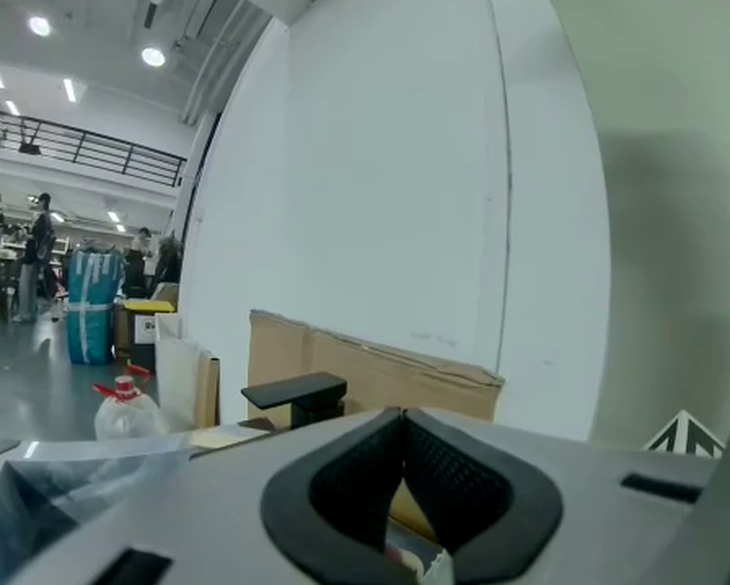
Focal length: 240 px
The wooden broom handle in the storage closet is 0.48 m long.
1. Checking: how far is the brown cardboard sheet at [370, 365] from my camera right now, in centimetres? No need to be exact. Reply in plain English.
I'd estimate 31 centimetres.
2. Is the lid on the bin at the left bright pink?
No, the lid on the bin is yellow.
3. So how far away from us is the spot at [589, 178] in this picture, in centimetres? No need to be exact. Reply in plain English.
Roughly 15 centimetres.
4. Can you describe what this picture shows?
A black gripper is in the foreground facing a tall white panel and a piece of brown cardboard, with a large indoor space and people in the background on the left.
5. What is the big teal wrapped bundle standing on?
The teal bundle is standing on the floor.
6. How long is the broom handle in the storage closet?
The broom handle is 0.48 m long.
